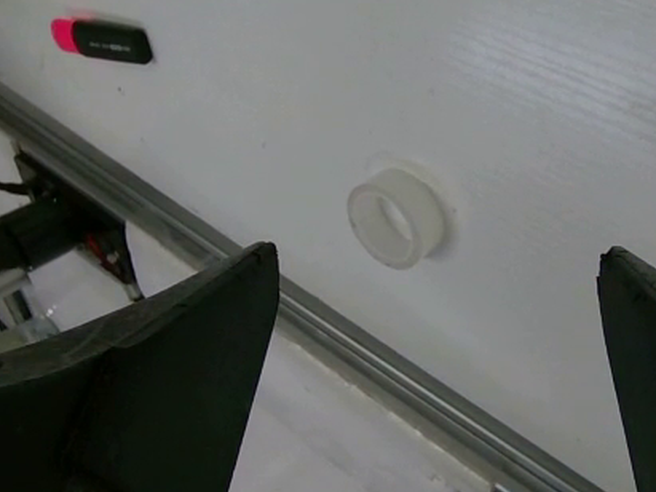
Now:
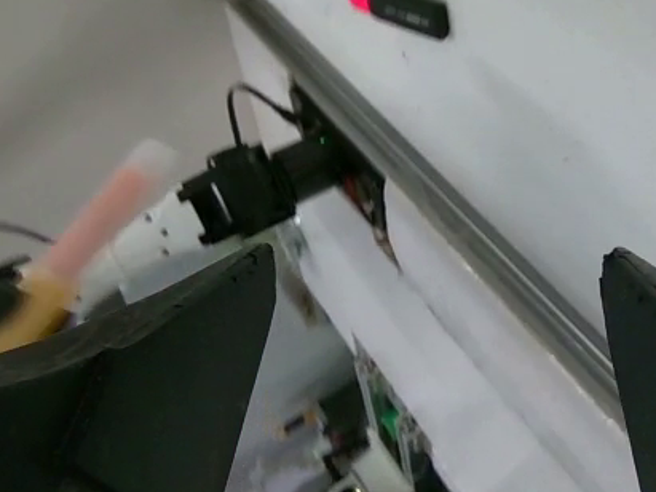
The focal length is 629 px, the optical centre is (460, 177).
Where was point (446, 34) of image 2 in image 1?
[149, 58]
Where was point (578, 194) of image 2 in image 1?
[280, 175]
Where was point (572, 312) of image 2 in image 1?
[305, 295]
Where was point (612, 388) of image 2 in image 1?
[352, 358]
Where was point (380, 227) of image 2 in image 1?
[130, 278]
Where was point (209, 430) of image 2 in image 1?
on the gripper
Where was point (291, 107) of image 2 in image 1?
[20, 179]
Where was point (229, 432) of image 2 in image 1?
on the gripper
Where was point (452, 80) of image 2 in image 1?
[164, 102]
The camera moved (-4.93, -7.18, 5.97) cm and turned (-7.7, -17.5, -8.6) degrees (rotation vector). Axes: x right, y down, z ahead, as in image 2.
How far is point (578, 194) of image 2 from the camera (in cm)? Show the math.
In image 1: (280, 175)
Lens distortion: small
With the camera's turn undone = (280, 175) rotated by (7.7, 17.5, 8.6) degrees = (484, 79)
Shift in y = 79 - 194 = -115 px
Pixels from centre = 79 - 177 = -98 px
Depth = (focal length · move down - pixels from centre · move ahead) / shift = (629 · (-7.18) - (-98) · 5.97) / (-115) = (-4516.22 - (-585.06)) / (-115) = -3931.16 / (-115) = 34.2 cm
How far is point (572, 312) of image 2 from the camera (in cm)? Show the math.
In image 1: (305, 295)
Lens distortion: small
With the camera's turn undone = (305, 295) rotated by (7.7, 17.5, 8.6) degrees = (492, 197)
Shift in y = 197 - 312 = -115 px
Pixels from centre = 197 - 177 = 20 px
Depth = (focal length · move down - pixels from centre · move ahead) / shift = (629 · (-7.18) - 20 · 5.97) / (-115) = (-4516.22 - 119.4) / (-115) = -4635.62 / (-115) = 40.3 cm
